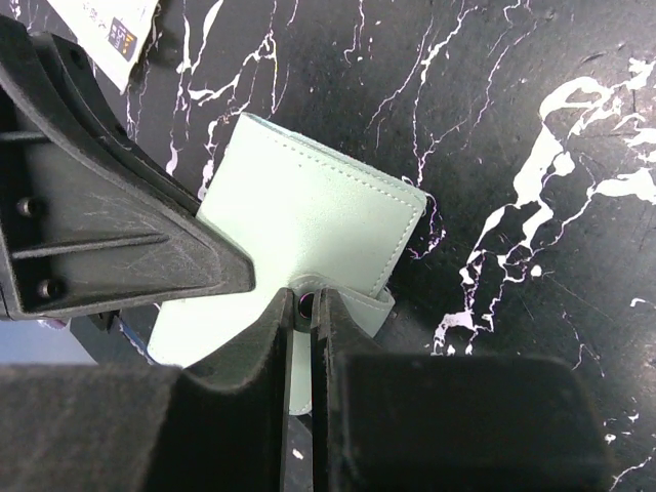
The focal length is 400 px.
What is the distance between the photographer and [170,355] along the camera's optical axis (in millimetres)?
164

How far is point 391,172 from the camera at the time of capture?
190 millimetres

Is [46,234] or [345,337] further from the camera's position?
[46,234]

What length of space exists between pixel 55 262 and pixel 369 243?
0.114 m

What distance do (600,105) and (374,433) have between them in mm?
162

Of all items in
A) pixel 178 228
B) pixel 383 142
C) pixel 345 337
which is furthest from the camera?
pixel 383 142

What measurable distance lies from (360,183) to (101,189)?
3.53 inches

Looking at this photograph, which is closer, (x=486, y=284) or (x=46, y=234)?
(x=46, y=234)

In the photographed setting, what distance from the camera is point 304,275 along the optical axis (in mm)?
148

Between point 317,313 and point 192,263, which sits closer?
point 317,313

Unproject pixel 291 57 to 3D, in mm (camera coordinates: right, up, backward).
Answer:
(-19, 99, -207)

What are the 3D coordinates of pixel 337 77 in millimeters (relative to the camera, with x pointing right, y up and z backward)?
(4, 84, -195)

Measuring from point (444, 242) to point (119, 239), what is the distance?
13.3 centimetres

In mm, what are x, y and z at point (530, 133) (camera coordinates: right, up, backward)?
(79, 46, -157)

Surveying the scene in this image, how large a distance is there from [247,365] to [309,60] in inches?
6.68

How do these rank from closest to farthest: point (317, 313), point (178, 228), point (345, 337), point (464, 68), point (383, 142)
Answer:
point (345, 337), point (317, 313), point (178, 228), point (464, 68), point (383, 142)

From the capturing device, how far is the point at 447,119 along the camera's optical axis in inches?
6.79

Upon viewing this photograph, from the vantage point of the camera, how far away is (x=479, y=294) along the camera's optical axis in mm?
178

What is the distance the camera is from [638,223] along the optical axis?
14.5 cm

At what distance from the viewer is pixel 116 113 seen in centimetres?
28.8

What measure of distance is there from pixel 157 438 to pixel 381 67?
0.185 metres

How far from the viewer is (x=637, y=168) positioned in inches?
5.60

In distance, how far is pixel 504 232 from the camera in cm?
16.8
